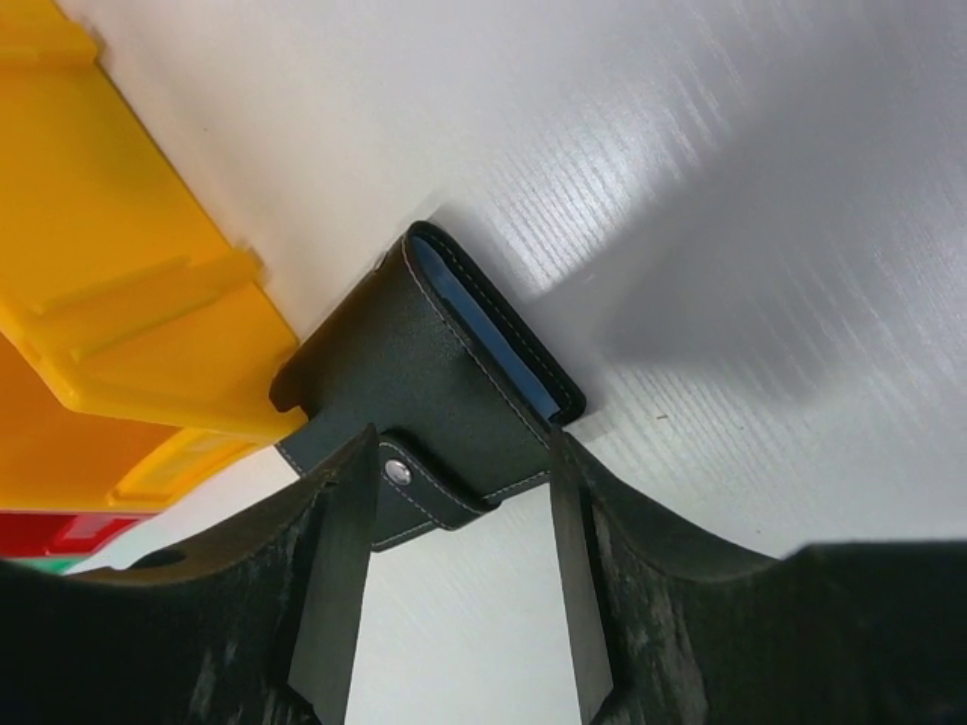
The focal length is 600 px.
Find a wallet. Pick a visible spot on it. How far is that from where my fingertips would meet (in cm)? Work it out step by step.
Where the fingertips would meet: pixel (463, 444), depth ~ 14.9 cm
Wallet: pixel (425, 355), depth ~ 16.5 cm
Forward = object depth - fingertip depth = 16.5 - 14.9 = 1.6 cm
Right of the fingertips ~ -1.1 cm
Down from the fingertips ~ -2.2 cm
Distance = sqrt(forward**2 + right**2 + down**2) = sqrt(1.6**2 + (-1.1)**2 + (-2.2)**2) = 2.9 cm
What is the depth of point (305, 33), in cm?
16.0
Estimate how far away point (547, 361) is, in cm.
16.6
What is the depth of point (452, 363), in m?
0.162
